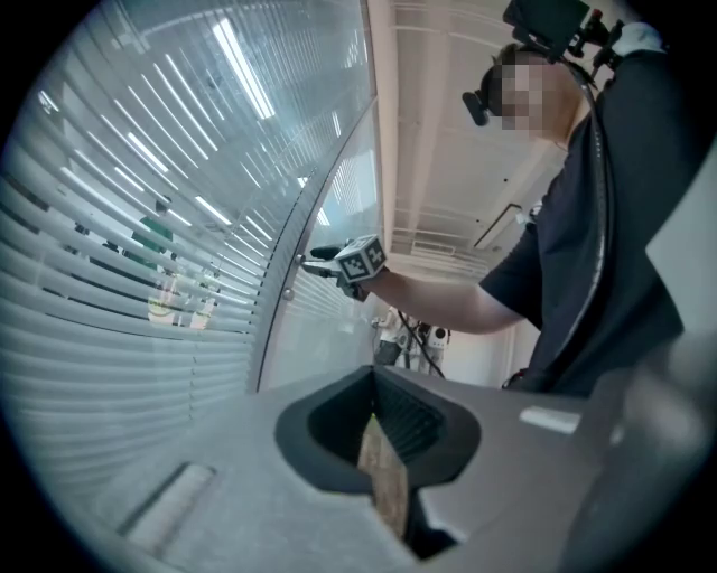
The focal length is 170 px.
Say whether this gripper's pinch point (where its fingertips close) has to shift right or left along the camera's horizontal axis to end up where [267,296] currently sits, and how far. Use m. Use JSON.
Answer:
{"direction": "left", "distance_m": 0.232}

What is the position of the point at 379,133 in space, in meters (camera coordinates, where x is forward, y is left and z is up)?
(1.015, -0.125, 1.116)

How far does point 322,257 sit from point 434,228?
3.78 metres

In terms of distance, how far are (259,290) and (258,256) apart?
0.07 meters

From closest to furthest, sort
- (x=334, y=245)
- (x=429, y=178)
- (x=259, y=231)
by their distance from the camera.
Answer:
(x=259, y=231), (x=334, y=245), (x=429, y=178)

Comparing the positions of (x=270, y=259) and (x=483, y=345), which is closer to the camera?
(x=270, y=259)

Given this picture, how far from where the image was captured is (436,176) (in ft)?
7.87

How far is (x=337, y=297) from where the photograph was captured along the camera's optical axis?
89.1 cm

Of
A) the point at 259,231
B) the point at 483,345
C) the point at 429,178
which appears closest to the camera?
the point at 259,231

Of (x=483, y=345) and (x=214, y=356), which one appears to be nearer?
(x=214, y=356)

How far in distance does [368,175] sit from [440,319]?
3.799ft

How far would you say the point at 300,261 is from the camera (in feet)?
1.41

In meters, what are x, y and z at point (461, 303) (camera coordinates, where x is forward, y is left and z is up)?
(0.335, -0.213, -0.045)

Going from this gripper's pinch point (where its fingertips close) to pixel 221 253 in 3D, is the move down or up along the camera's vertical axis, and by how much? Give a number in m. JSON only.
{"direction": "up", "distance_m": 0.105}

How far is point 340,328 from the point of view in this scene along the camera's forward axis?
1.02 meters

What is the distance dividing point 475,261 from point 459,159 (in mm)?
2327

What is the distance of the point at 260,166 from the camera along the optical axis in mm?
275

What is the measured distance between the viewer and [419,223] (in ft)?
11.72

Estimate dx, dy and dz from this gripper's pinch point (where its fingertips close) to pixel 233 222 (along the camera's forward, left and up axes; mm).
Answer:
(143, 241, 164)

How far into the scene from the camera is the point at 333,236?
71.6 centimetres

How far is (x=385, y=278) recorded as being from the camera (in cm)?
37.2

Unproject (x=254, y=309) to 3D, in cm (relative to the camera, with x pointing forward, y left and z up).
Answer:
(33.6, 23.8, -5.9)

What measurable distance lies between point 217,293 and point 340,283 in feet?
0.83

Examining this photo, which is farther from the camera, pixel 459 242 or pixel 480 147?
pixel 459 242

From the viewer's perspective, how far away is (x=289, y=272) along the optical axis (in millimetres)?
415

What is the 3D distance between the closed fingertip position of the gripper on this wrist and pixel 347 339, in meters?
1.22

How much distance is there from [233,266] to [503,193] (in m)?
3.62
